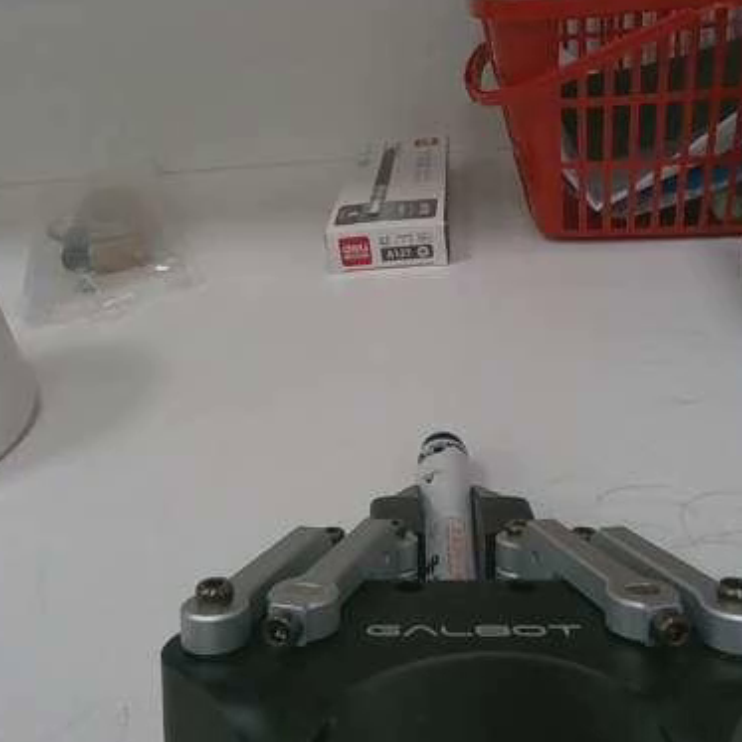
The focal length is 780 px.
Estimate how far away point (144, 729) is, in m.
0.176
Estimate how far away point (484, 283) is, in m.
0.352
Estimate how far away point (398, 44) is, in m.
0.498
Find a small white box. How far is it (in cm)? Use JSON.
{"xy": [388, 219], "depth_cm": 37.4}
